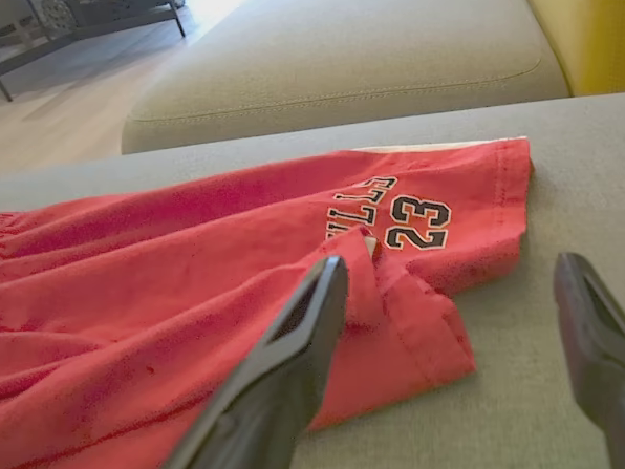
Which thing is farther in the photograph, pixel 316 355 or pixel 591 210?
pixel 591 210

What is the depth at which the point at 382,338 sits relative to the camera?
0.20 m

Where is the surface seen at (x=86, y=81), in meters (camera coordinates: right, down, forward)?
(-0.825, -0.575, 2.171)

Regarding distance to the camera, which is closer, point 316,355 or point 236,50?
point 316,355

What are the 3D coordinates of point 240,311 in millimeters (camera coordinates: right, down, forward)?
(-28, 31, 223)

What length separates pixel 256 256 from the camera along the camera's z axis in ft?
0.86

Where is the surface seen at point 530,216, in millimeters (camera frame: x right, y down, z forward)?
(116, -9, 262)

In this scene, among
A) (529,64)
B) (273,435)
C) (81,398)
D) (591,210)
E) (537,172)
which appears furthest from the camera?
(529,64)

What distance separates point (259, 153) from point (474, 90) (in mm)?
277

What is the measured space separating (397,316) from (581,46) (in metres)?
0.49

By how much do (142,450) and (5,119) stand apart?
6.845 feet

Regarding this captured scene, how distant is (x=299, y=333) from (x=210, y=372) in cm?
12.3

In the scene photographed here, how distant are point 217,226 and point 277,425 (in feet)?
0.66

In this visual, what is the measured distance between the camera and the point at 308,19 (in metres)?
0.78

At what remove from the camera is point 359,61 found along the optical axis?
2.037 feet

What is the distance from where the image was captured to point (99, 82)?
2.14 metres

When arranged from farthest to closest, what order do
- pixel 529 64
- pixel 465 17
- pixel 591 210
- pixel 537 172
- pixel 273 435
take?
1. pixel 465 17
2. pixel 529 64
3. pixel 537 172
4. pixel 591 210
5. pixel 273 435

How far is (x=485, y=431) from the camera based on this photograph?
0.18 meters

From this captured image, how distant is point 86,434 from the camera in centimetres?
20.9

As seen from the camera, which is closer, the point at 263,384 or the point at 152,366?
the point at 263,384

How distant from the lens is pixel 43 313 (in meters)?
0.26

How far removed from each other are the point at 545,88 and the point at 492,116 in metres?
0.23

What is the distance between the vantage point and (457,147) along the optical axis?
300 millimetres
